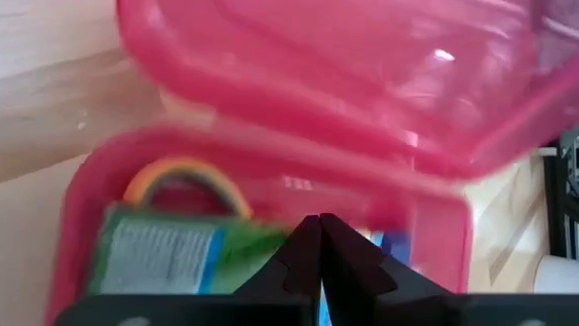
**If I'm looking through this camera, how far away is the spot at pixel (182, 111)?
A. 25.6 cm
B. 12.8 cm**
B.

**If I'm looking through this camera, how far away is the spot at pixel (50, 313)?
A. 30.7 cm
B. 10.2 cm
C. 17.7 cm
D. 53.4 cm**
B.

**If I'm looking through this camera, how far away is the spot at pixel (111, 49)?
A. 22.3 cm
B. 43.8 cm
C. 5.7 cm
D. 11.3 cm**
D.

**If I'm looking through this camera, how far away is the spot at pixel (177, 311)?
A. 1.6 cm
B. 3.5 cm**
B.

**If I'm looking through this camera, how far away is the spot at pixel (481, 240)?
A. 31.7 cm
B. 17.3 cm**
A.

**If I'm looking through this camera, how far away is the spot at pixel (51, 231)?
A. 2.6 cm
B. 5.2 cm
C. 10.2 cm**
C.

